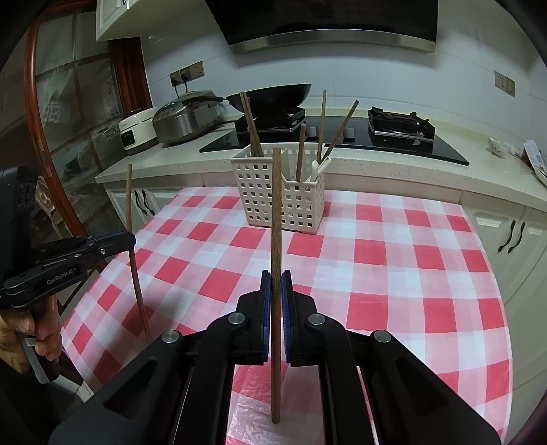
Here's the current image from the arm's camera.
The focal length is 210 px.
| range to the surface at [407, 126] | 49.0 cm |
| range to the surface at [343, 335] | 6.8 cm |
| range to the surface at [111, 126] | 102.3 cm |
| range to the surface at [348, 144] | 47.3 cm |
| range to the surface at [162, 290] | 31.8 cm |
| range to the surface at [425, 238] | 32.5 cm |
